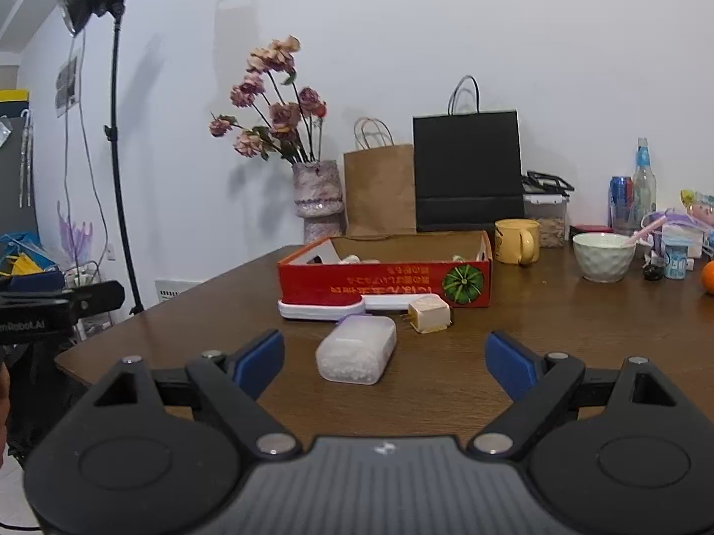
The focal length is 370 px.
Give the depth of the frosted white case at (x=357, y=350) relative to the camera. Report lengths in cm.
35.5

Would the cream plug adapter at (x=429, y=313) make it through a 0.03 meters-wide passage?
No

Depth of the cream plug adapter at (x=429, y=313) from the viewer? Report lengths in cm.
45.4

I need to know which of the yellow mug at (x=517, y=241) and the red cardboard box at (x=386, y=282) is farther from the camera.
yellow mug

